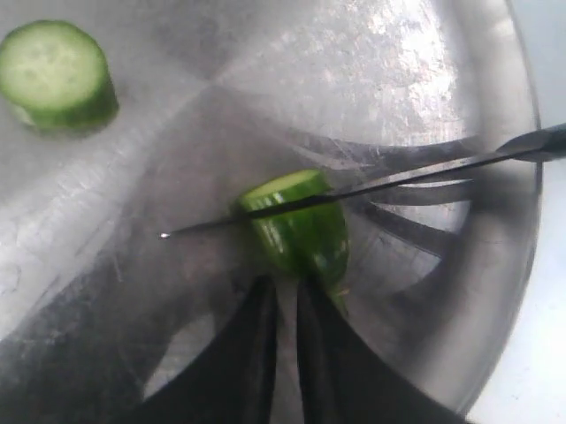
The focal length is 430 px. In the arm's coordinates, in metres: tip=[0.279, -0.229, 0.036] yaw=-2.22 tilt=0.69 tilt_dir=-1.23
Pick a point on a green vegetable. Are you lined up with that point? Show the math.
Green vegetable: at (304, 230)
Where the gripper would land if it went straight down: (274, 307)
Offset right in the picture: about 0.003 m
Offset up in the picture: about 0.021 m
Picture right, in the arm's axes = (cos(yaw), sin(yaw)) = (cos(-2.22), sin(-2.22)) = (-0.605, -0.797)
Picture up, in the arm's axes = (-sin(yaw), cos(yaw)) = (0.797, -0.605)
Move = offset right * picture right + offset up * picture up = 0.003 * (-0.605, -0.797) + 0.021 * (0.797, -0.605) = (0.015, -0.015) m
Target = tip + move = (0.279, -0.229) + (0.015, -0.015) = (0.294, -0.244) m
Distance to move = sqrt(0.015^2 + (-0.015)^2) = 0.021 m
Lined up (within 0.02 m)? 0.021 >= 0.02, so no
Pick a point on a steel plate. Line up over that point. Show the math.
Steel plate: at (415, 71)
Where the gripper would land if it went straight down: (274, 307)
Offset right in the picture: about 0.061 m
Offset up in the picture: about 0.088 m
Picture right, in the arm's axes = (cos(yaw), sin(yaw)) = (cos(-2.22), sin(-2.22)) = (-0.605, -0.797)
Picture up, in the arm's axes = (-sin(yaw), cos(yaw)) = (0.797, -0.605)
Move = offset right * picture right + offset up * picture up = 0.061 * (-0.605, -0.797) + 0.088 * (0.797, -0.605) = (0.033, -0.102) m
Target = tip + move = (0.279, -0.229) + (0.033, -0.102) = (0.312, -0.331) m
Distance to move = sqrt(0.033^2 + (-0.102)^2) = 0.107 m
Lined up before moving (within 0.02 m)? 0.107 >= 0.02, so no
